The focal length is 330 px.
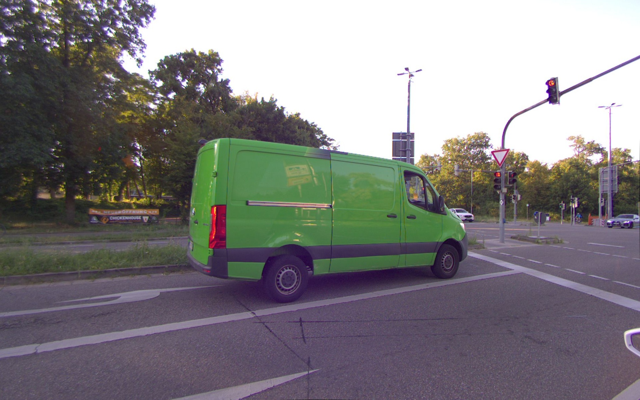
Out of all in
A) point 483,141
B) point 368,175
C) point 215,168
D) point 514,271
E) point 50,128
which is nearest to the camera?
point 215,168

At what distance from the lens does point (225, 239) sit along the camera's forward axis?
445 centimetres

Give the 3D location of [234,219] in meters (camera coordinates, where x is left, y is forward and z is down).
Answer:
(1.22, 4.52, 0.23)

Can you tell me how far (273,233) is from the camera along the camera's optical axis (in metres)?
4.81

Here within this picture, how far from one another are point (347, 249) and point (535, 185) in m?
71.1

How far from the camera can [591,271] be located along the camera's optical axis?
7526mm

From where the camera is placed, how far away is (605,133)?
1613 inches

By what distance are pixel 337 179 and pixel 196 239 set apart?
2.35 m

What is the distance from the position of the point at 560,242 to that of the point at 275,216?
14.4 metres

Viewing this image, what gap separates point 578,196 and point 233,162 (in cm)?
6889

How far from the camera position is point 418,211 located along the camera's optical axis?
21.0ft

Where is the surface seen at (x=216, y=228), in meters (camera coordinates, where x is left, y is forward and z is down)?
(1.43, 4.41, 0.33)

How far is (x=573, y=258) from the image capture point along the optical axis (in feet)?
30.6

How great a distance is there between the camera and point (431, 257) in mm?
6645

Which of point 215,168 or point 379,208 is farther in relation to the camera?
point 379,208

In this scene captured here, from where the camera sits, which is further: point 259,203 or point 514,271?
point 514,271

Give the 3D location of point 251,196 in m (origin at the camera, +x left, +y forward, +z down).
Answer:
(1.01, 4.68, -0.08)

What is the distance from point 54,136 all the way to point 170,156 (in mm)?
6185

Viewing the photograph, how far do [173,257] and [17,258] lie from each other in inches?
101

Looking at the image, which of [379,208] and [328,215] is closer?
[328,215]

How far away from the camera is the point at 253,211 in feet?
15.3

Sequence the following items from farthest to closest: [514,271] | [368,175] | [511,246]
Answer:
[511,246] > [514,271] > [368,175]

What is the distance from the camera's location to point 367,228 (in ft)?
18.8
